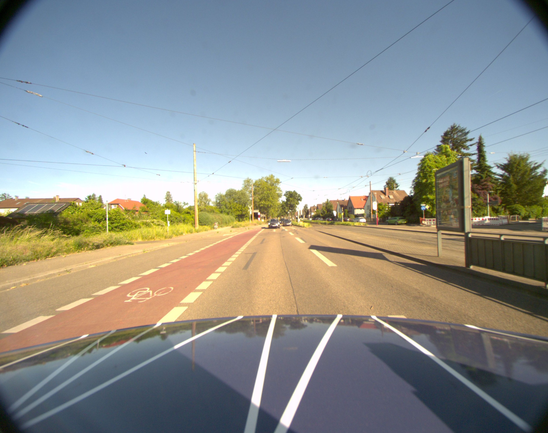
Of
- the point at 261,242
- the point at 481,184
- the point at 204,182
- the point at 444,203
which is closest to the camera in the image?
the point at 444,203

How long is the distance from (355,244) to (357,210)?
6828 cm

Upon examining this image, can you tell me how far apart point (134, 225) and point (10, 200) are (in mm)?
95264

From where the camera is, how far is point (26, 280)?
5.51 meters

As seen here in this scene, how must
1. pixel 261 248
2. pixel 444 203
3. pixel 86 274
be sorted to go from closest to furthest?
1. pixel 444 203
2. pixel 86 274
3. pixel 261 248

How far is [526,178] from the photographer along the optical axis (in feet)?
114

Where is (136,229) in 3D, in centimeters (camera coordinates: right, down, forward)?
(-1319, 98, 1827)

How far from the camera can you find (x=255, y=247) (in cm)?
1116

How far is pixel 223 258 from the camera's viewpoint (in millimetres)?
8375

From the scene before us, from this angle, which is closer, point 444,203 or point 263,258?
point 444,203

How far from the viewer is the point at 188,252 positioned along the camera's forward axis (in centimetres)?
1007

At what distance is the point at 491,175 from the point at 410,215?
43.1 ft

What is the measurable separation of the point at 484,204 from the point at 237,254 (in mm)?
37784

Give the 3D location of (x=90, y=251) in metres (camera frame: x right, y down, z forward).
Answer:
(-8.83, 1.56, 9.20)

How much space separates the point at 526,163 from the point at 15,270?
202 ft

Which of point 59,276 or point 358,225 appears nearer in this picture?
point 59,276

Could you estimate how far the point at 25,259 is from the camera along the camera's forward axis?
267 inches

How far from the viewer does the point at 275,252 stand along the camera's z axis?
925 cm

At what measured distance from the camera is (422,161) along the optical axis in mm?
30839

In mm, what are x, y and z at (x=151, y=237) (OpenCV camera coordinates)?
(-9885, 1521, 15429)

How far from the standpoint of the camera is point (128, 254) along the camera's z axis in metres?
9.22

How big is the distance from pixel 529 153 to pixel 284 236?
167 ft

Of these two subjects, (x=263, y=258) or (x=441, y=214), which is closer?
(x=441, y=214)
